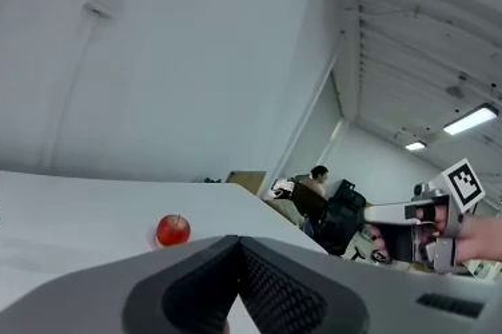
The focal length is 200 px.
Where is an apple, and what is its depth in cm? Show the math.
Position in the image: (174, 229)
Edge pixels: (156, 231), (190, 231)
Size in the image = 190 - 156 = 34 px
Actual size ~ 7.6 cm
Distance from the camera = focal length * actual size / size in the image = 200 * 7.6 / 34 = 44.7 cm
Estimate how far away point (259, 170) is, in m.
1.763
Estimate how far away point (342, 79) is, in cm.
307.3
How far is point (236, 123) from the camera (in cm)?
116.0
